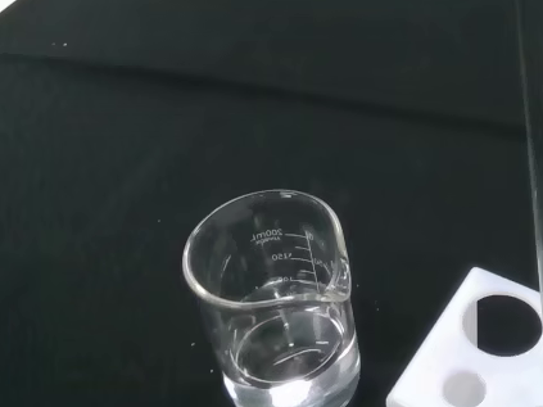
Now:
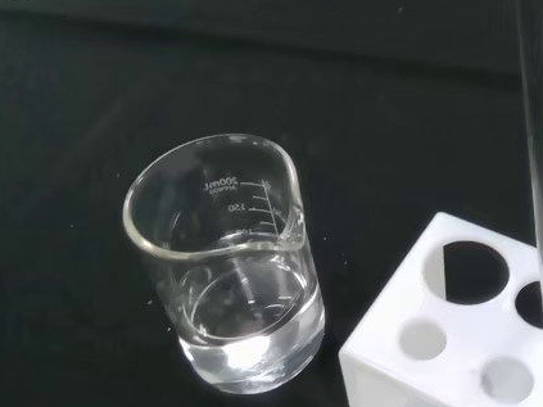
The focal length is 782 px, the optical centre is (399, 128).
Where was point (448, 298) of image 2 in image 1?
[485, 349]
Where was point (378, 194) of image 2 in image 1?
[406, 243]
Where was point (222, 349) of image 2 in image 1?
[267, 392]
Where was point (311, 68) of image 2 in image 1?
[340, 119]
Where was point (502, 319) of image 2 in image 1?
[537, 370]
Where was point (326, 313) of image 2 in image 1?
[361, 358]
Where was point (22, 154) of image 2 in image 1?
[67, 198]
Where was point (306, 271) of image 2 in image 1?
[344, 318]
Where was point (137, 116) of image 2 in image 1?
[176, 163]
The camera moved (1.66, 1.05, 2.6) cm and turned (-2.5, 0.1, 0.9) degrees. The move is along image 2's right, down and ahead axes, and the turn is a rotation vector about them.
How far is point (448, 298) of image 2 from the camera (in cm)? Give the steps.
In image 1: (485, 349)
Lens distortion: small
With the camera's turn undone = (485, 349) rotated by (2.5, -0.1, -0.9) degrees = (486, 311)
Parallax in x = 486 - 448 = 38 px
Pixels from centre = 486 - 399 = 87 px
Depth = (focal length * move right - pixels from centre * move ahead) / parallax = (782 * 1.66 - 87 * 2.6) / 38 = (1298.12 - 226.2) / 38 = 1071.92 / 38 = 28.2 cm
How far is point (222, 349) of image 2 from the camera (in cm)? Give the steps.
In image 1: (267, 392)
Lens distortion: small
With the camera's turn undone = (267, 392) rotated by (2.5, -0.1, -0.9) degrees = (271, 357)
Parallax in x = 271 - 222 = 49 px
Pixels from centre = 271 - 399 = -128 px
Depth = (focal length * move right - pixels from centre * move ahead) / parallax = (782 * 1.66 - (-128) * 2.6) / 49 = (1298.12 - (-332.8)) / 49 = 1630.92 / 49 = 33.3 cm
